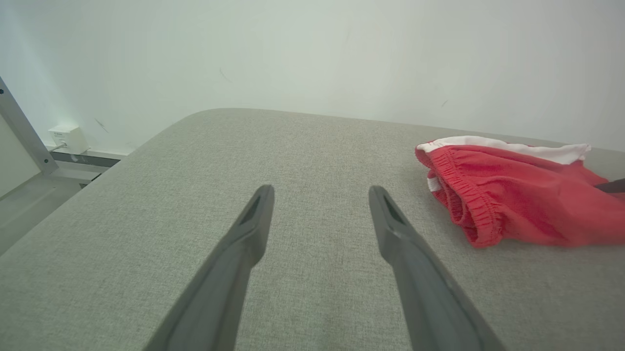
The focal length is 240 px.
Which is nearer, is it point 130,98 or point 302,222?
point 302,222

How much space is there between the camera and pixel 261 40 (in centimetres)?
56.9

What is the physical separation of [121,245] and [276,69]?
537mm

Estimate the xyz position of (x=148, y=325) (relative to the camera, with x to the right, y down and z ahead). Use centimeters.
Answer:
(-11.8, 10.1, 16.1)

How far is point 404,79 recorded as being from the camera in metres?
0.583

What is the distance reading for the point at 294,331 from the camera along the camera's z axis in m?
0.165

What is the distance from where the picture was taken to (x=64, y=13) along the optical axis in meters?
0.573

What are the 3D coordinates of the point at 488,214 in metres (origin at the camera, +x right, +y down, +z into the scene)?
(0.148, 0.026, 0.196)

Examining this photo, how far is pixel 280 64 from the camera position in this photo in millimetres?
596

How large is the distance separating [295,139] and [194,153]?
0.482ft

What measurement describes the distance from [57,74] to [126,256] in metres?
0.889

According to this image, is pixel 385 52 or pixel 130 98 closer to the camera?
pixel 385 52

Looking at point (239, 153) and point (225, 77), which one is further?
point (225, 77)

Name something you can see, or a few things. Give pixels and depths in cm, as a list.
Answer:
- small wall box [68,137]: 75.8 cm

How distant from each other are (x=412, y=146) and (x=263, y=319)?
0.305 metres

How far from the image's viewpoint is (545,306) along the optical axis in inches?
6.99

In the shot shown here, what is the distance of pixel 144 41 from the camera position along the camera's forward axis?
597mm

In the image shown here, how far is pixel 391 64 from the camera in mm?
567
